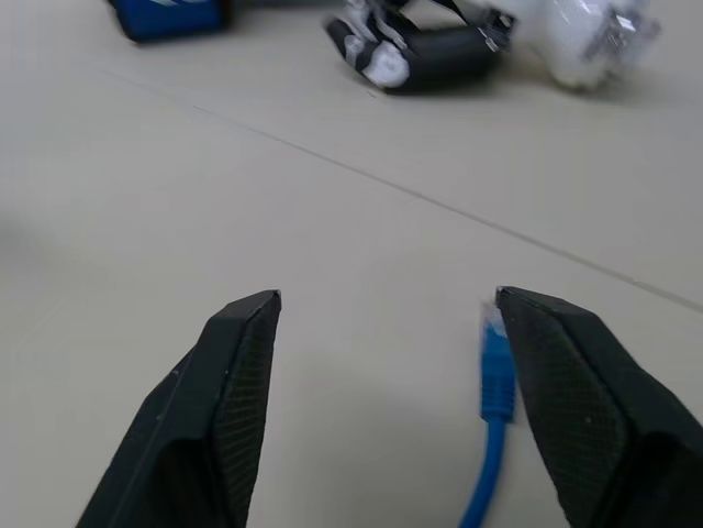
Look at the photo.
Query: Which is closest to the camera between the spot at (499,31) and the spot at (542,309)?
Result: spot at (542,309)
Query: Between the spot at (493,400) and the spot at (345,177), which is nearer the lens?
Result: spot at (493,400)
Query: For this image, determine the depth of the spot at (609,63). Answer in cm. Leave out the unit.
Result: 23
Query: nearer the camera? the spot at (642,39) or the spot at (247,405)
Result: spot at (247,405)
